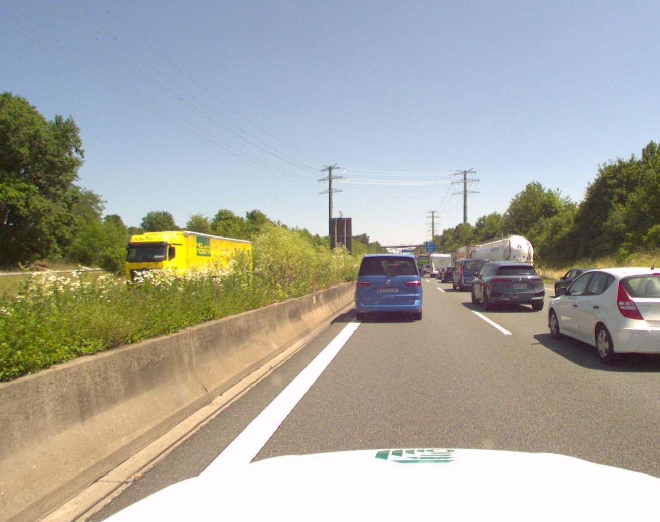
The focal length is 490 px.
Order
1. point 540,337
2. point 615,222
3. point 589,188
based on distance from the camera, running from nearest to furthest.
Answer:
point 540,337
point 615,222
point 589,188

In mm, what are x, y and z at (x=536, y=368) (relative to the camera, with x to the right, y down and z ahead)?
(3028, 1551, 6725)

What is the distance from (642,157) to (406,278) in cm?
4679

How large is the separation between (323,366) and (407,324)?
18.2 ft

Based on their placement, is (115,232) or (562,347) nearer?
(562,347)

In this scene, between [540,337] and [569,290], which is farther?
[540,337]

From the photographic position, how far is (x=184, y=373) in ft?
18.8

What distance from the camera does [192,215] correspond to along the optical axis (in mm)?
79372

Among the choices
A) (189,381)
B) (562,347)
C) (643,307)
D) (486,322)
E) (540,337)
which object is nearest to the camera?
(189,381)

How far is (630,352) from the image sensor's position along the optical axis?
6.70 metres

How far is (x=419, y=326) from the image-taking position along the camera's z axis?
12.2 m

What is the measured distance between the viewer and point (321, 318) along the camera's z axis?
13765 millimetres

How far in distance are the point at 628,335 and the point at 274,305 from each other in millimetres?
6241

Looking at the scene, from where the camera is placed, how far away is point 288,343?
985 cm

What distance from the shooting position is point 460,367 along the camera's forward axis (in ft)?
23.2

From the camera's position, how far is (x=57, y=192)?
63670 millimetres

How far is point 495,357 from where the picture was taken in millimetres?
7710

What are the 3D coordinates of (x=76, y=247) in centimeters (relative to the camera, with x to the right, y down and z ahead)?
(-3018, -157, 6611)

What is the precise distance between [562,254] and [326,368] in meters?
56.7

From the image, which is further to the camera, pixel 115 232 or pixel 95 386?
pixel 115 232

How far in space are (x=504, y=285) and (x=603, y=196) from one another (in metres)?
39.8

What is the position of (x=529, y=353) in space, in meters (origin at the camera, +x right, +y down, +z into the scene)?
(3.40, 1.55, 7.82)

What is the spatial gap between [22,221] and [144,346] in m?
57.2
